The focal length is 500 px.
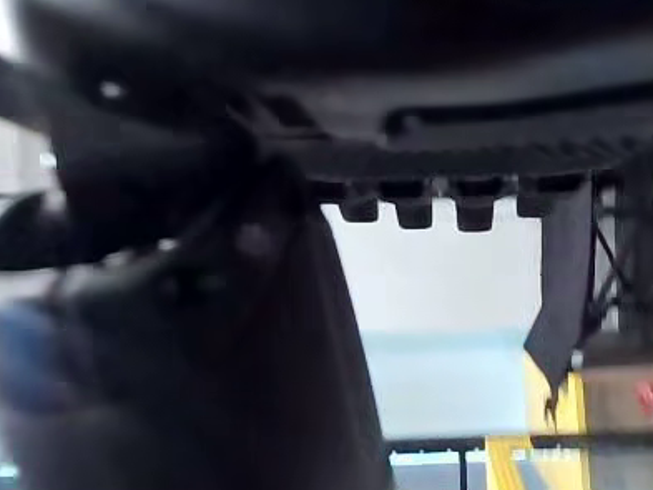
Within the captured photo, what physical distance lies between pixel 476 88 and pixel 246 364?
0.145 ft

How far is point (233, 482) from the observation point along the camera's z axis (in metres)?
0.067

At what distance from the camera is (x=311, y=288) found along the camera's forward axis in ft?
0.236

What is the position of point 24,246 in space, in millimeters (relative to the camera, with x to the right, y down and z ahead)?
(-37, 0, 68)

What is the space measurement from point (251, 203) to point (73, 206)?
0.022 m

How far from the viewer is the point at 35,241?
0.222 ft

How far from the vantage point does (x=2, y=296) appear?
0.197 ft

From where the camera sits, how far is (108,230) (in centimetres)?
6.7

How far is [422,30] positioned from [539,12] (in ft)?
0.040

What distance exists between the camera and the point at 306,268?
2.81 inches

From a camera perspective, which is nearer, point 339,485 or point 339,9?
point 339,9

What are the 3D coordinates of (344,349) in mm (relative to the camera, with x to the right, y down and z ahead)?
(3, 16, 77)

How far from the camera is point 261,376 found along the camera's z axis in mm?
67

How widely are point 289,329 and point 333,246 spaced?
0.016 metres

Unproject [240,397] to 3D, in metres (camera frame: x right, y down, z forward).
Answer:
(-0.011, 0.020, 0.066)

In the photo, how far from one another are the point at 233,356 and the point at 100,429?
0.016 meters

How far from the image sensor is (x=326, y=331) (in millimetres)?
74

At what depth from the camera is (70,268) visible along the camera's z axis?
0.065 meters

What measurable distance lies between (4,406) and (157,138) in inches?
1.40
